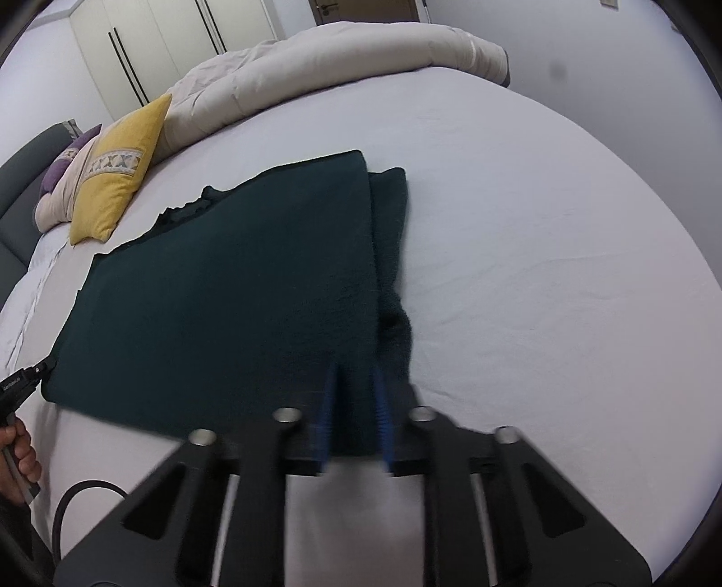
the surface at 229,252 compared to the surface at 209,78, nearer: surface at 229,252
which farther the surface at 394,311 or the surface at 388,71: surface at 388,71
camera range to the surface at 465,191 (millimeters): 184
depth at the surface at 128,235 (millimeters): 354
